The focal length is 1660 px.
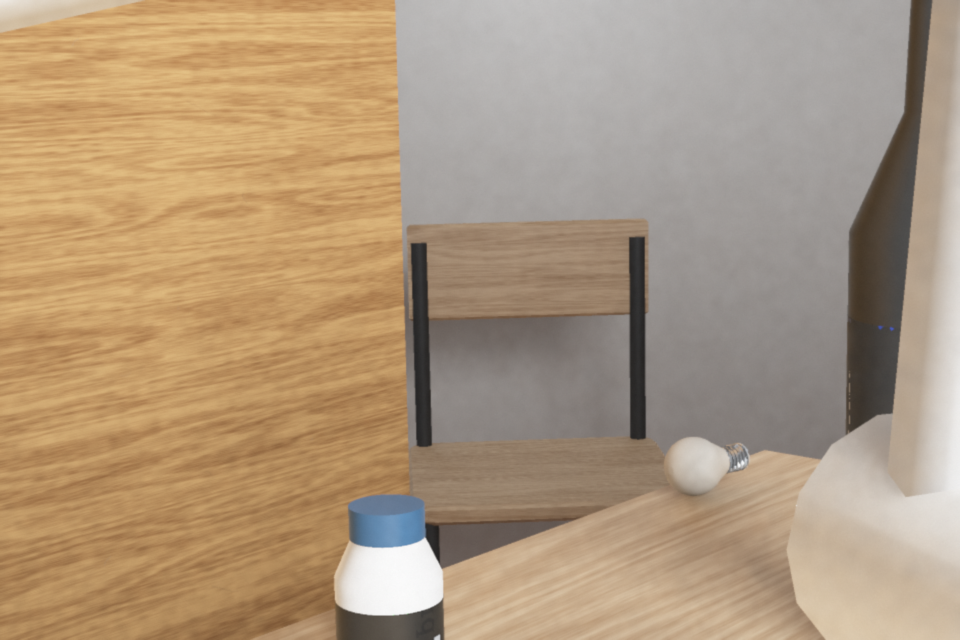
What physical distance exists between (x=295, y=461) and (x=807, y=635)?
0.565 meters

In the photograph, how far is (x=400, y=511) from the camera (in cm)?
64.2

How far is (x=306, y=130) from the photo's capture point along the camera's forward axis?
1.221 metres

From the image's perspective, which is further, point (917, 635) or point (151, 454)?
point (151, 454)

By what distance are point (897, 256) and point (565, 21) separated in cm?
279.3

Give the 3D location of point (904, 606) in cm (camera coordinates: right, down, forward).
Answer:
(11.5, 7.8, 45.0)

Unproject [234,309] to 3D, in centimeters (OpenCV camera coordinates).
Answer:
(-17.5, -0.7, 118.5)

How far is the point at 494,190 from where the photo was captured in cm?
346.3

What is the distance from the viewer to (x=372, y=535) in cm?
63.9

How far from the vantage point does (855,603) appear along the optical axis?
47.5cm

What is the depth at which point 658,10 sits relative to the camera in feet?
11.218

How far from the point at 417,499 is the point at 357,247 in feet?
2.066

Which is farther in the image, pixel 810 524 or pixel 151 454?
pixel 151 454

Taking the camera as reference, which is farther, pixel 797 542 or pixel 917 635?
pixel 797 542

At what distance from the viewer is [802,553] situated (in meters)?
0.498

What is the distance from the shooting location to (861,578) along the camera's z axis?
0.470 m

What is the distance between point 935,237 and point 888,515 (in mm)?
79
